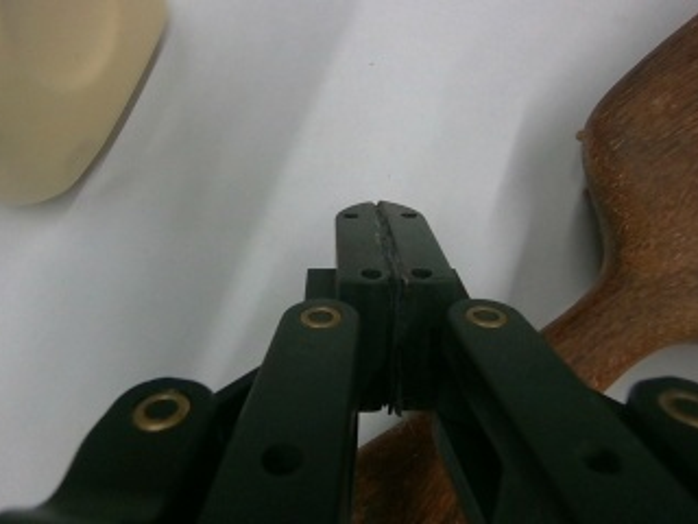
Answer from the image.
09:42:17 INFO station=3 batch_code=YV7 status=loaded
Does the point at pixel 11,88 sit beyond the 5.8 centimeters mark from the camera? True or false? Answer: True
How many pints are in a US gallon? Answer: There are 8 US pints in a US gallon.
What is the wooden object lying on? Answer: The wooden object is lying on a plain, flat surface.
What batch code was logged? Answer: The logged batch code is YV7.
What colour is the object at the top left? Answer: The object at the top left is cream.
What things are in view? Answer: A gripper, a wooden object with a narrow neck, and a smooth object with a rounded corner are in view on a plain surface.
